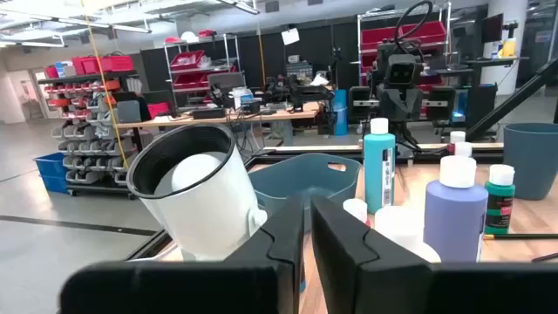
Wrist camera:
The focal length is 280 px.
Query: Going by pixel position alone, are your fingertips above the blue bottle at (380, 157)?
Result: Nope.
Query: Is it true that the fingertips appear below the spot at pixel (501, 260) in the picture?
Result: Nope.
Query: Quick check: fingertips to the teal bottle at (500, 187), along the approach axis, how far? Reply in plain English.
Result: For the fingertips to be even with the teal bottle at (500, 187), the arm must advance 25.1 cm.
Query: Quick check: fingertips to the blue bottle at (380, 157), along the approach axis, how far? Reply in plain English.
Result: For the fingertips to be even with the blue bottle at (380, 157), the arm must advance 33.3 cm.
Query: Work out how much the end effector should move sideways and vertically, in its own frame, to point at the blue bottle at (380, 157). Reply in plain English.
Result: The in-plane displacement from the gripper axis to the blue bottle at (380, 157) amounts to 14.9 cm right and 9.7 cm down.
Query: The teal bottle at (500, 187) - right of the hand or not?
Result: Yep.
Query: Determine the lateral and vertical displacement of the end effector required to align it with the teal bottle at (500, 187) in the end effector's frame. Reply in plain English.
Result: The in-plane displacement from the gripper axis to the teal bottle at (500, 187) amounts to 29.0 cm right and 11.2 cm down.
